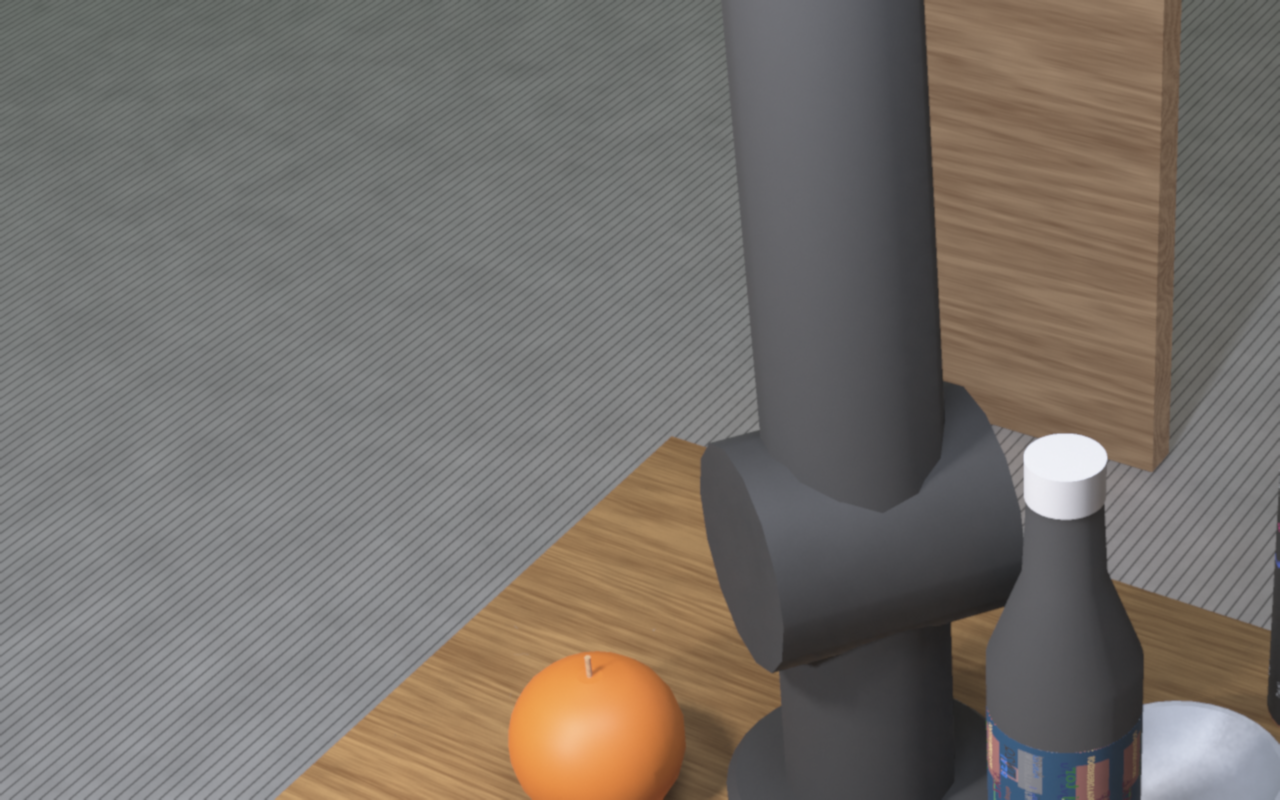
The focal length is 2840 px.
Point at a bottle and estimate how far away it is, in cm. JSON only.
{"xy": [1064, 645], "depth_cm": 105.5}
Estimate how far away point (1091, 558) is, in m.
1.044
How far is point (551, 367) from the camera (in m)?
2.746
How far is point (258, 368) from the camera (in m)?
2.787
